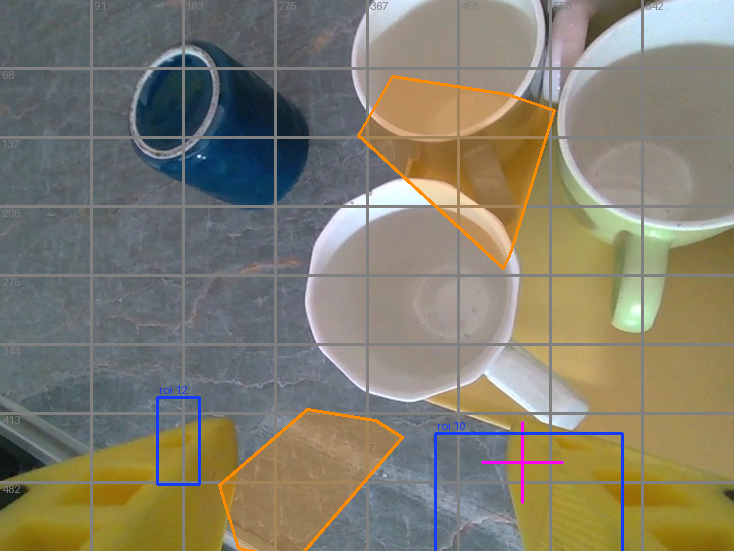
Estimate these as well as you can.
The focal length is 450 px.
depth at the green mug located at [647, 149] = 24cm
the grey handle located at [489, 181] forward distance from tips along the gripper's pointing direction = 12cm
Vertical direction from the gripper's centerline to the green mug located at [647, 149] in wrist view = Up
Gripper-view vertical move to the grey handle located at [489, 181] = Up
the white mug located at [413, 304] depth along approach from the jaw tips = 16cm
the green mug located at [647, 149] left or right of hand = Right
